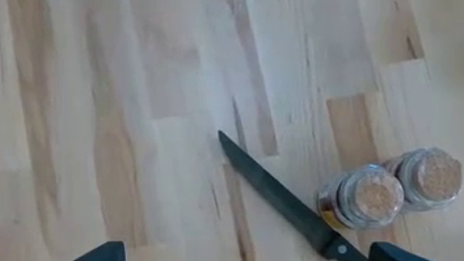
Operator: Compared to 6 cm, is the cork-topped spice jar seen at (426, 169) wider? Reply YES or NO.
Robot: NO
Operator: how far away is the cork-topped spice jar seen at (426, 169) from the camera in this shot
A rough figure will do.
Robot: 26 cm.
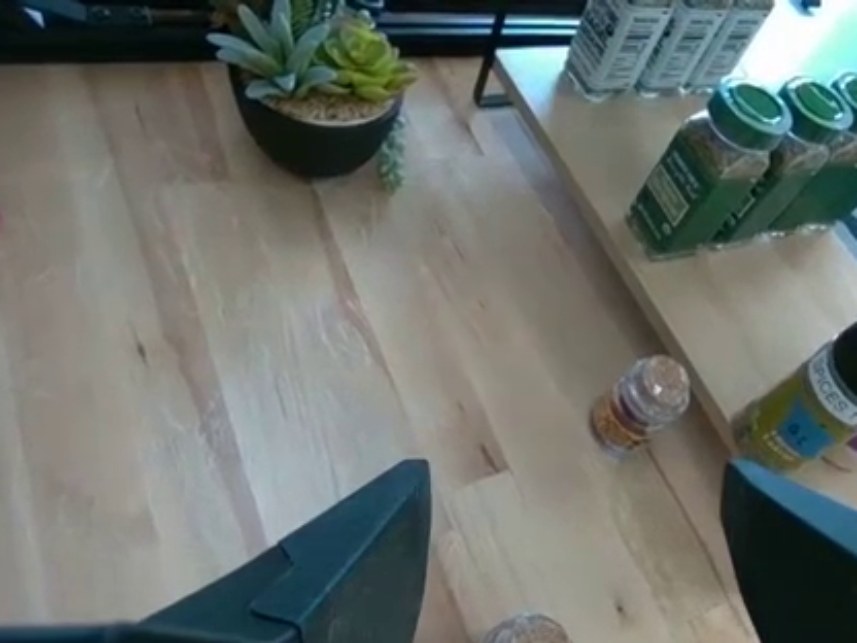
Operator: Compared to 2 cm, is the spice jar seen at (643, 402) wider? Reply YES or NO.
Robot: YES
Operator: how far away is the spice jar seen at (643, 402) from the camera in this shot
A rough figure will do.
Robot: 36 cm.
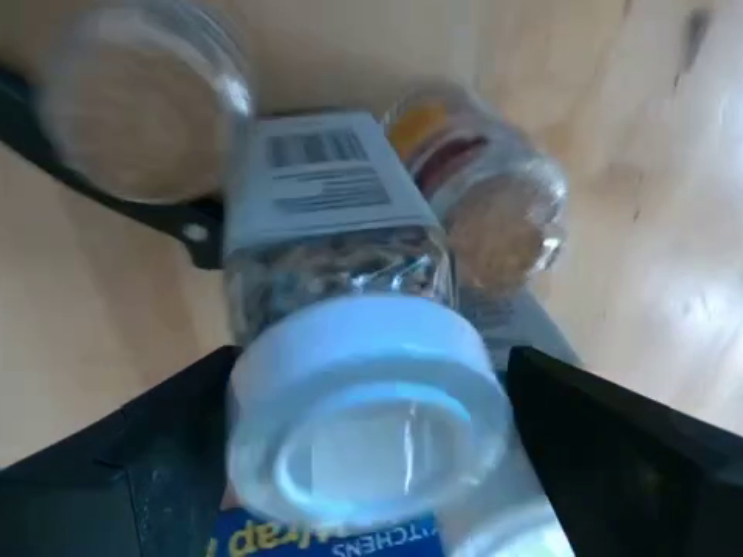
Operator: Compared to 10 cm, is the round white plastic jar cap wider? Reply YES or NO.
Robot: NO
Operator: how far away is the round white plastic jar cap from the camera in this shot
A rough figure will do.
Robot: 7 cm.
